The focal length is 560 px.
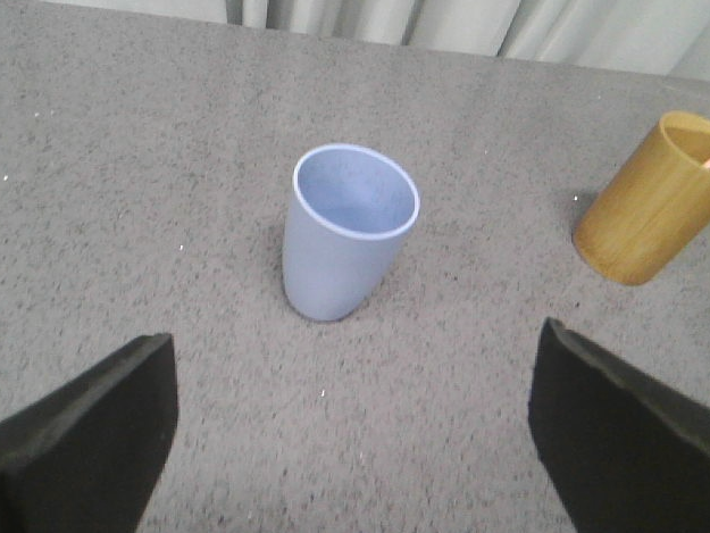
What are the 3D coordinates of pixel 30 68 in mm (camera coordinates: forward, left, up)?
(476, 280, 171)

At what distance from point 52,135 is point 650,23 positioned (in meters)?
0.757

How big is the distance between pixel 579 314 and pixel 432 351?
0.143 m

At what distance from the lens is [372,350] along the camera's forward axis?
0.387 metres

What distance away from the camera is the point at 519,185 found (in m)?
0.555

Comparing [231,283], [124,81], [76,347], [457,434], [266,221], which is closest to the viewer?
[76,347]

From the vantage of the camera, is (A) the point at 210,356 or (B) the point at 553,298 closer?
(A) the point at 210,356

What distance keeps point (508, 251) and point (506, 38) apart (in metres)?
0.372

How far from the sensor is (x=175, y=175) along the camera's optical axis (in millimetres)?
443

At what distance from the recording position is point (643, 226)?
17.62 inches

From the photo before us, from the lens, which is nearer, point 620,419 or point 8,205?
point 620,419

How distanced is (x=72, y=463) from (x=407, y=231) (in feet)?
0.857

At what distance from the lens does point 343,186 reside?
37.2 cm

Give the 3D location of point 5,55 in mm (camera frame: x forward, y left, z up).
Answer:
(480, 305, 184)

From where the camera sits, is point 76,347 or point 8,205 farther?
point 8,205

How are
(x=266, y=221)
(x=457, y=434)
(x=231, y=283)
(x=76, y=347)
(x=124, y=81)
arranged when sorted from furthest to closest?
(x=124, y=81), (x=266, y=221), (x=231, y=283), (x=457, y=434), (x=76, y=347)

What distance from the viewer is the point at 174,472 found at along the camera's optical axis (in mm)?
306

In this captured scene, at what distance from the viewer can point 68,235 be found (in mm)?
383

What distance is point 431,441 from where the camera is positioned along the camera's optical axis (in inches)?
14.05

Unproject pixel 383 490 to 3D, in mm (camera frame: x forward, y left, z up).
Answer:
(330, -16, -128)

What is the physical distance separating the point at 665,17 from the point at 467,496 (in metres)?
0.723

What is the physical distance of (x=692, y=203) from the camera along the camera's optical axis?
0.415 m

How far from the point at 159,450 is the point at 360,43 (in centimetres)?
63.3
